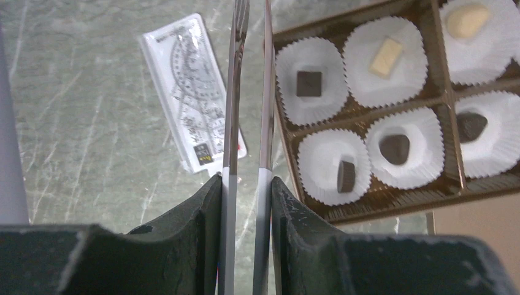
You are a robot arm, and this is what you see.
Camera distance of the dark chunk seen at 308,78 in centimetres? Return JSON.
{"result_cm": 28.4}
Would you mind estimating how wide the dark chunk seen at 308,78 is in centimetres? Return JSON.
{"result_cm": 2.6}
